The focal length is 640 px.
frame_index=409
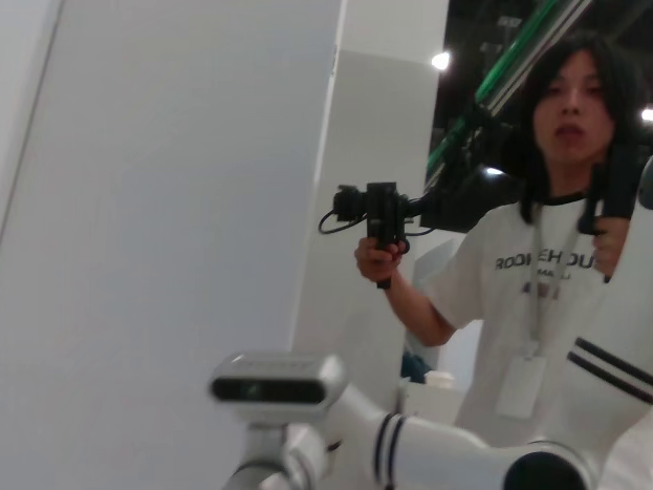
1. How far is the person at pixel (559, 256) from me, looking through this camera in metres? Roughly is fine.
1.1 meters
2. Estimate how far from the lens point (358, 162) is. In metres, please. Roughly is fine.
2.0 meters
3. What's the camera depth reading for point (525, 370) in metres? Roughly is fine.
1.0 meters
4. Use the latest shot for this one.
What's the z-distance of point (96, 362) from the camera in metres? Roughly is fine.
0.8 meters
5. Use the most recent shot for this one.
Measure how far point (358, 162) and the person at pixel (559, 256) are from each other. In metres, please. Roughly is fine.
1.0 meters
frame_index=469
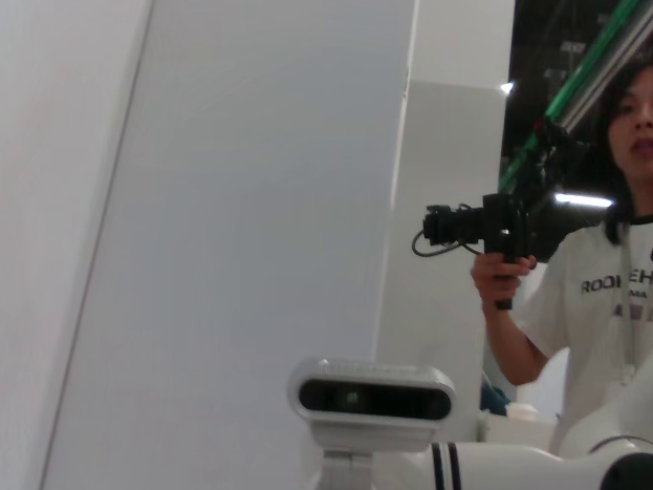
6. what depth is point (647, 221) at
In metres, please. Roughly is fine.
1.1 meters
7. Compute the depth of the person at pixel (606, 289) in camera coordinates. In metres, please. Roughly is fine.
1.1 meters
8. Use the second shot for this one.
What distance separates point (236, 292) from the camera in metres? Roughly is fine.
0.8 meters
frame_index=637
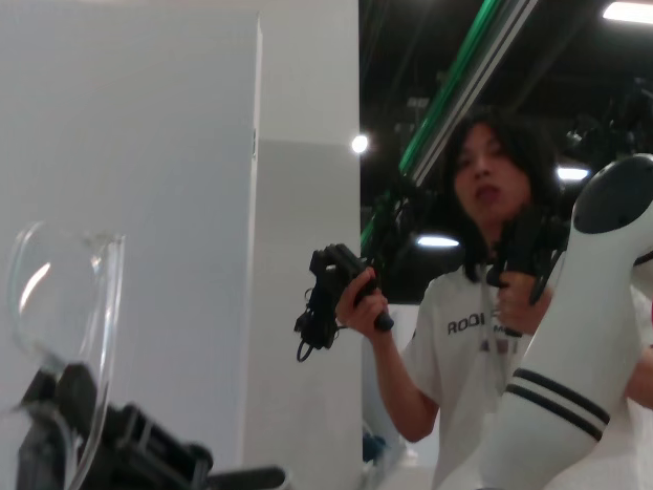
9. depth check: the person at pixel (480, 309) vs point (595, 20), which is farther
Point (595, 20)
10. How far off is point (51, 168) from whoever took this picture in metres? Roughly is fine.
0.8 meters
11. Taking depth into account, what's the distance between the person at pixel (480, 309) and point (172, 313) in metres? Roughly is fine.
0.6 meters
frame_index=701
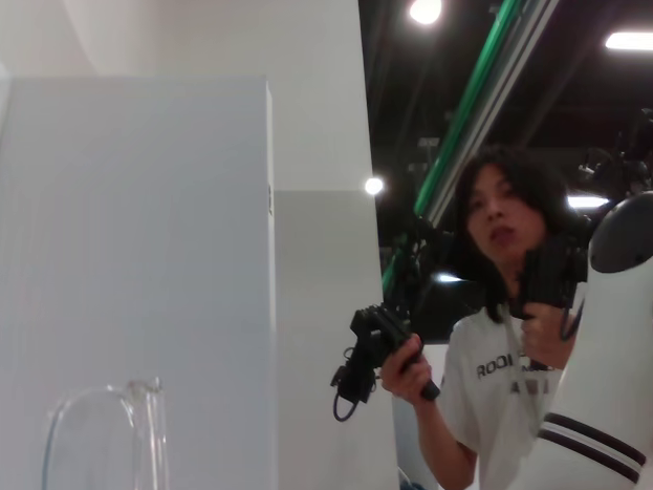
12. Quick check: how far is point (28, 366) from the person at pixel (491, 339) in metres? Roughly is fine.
0.8 meters
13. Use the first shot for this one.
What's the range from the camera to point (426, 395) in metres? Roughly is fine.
1.8 meters
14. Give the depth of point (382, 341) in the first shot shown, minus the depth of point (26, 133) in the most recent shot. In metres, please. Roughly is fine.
1.0 meters
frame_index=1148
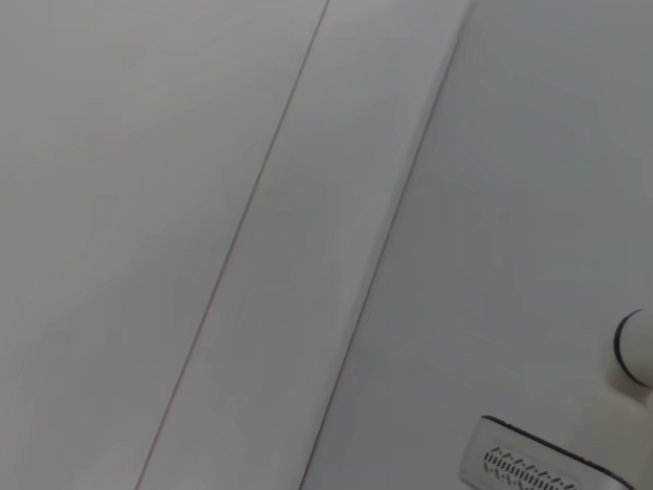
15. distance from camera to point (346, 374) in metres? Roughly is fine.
1.0 meters
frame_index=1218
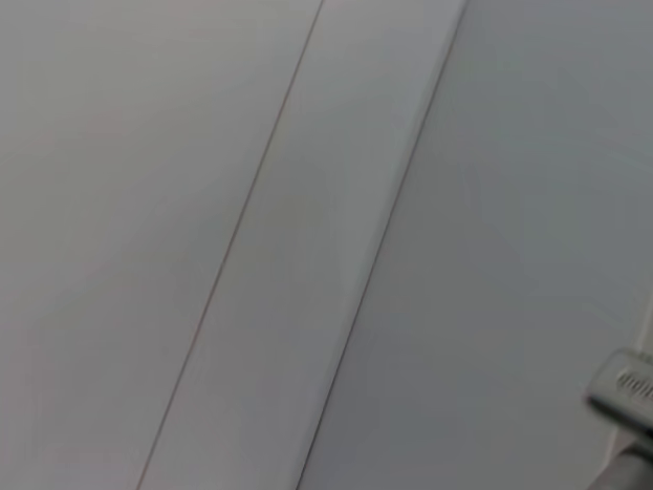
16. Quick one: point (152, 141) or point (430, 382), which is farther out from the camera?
Point (430, 382)
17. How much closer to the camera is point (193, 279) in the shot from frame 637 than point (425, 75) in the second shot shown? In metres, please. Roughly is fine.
1.3 meters
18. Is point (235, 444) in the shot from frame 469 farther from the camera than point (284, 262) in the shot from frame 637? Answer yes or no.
No
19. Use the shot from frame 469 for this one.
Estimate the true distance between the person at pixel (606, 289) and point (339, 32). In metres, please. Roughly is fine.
0.6 meters
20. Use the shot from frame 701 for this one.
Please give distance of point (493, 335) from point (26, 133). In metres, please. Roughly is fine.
0.9 meters
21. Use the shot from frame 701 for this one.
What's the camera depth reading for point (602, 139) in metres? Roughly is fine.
4.8 meters
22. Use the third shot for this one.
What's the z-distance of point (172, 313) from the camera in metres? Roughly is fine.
0.8 meters
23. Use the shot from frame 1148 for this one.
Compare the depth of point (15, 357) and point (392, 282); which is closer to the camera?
Point (15, 357)
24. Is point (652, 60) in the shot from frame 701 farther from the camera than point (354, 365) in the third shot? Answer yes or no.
Yes
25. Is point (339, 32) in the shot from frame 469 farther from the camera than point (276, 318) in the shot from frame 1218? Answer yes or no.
Yes
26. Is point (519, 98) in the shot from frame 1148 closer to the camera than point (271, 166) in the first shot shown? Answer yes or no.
No
